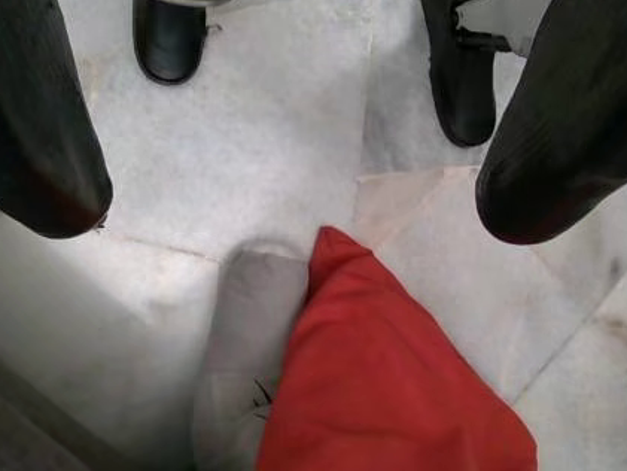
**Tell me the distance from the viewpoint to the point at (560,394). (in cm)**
approximately 76.3 cm

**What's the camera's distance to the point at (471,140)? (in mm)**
approximately 667 mm

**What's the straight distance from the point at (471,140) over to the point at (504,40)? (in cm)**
approximately 14.1 cm

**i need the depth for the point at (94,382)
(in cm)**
approximately 61.6 cm

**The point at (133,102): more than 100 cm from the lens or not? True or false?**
false

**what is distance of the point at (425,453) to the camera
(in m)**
approximately 0.414 m

